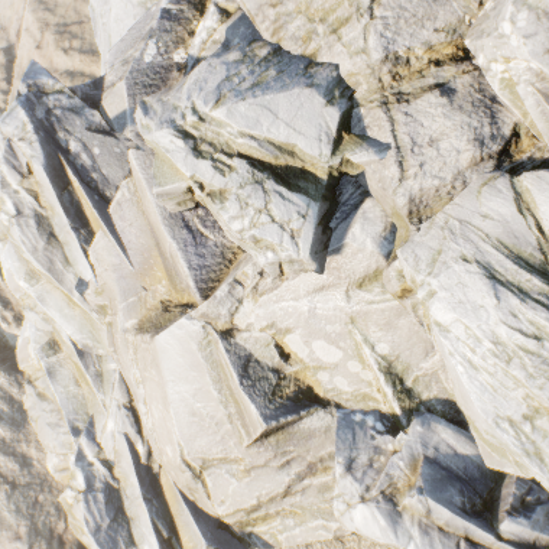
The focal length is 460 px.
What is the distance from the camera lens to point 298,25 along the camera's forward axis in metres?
10.6

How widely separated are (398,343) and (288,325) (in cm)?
290

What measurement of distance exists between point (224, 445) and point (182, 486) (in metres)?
2.51

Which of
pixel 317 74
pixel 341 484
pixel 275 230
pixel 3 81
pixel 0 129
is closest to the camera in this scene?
pixel 317 74

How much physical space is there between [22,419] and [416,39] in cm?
2089

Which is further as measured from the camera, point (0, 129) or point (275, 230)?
point (0, 129)

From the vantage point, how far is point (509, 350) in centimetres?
885

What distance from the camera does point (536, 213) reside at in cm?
871

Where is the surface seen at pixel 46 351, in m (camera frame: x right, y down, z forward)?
(-8.88, 2.92, 19.51)

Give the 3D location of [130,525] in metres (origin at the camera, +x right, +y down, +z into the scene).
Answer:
(-4.62, 8.13, 16.60)

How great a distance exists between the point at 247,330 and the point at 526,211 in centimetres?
762

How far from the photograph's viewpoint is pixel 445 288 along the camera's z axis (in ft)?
31.5

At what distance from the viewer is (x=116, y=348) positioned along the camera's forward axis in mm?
15872

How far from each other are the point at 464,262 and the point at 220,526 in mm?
11245

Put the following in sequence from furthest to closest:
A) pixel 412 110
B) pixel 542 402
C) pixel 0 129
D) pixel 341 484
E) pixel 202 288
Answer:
pixel 0 129
pixel 202 288
pixel 341 484
pixel 412 110
pixel 542 402

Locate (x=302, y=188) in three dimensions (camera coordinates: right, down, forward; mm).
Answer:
(709, -2088, 10863)

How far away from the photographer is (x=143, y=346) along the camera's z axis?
1489cm

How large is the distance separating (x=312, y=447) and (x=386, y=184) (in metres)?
7.39

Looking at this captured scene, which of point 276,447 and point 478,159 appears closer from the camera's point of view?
point 478,159

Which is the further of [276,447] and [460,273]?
[276,447]

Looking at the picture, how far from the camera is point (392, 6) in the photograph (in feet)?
29.9

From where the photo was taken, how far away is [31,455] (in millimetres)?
20340

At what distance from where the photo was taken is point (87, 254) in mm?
15563
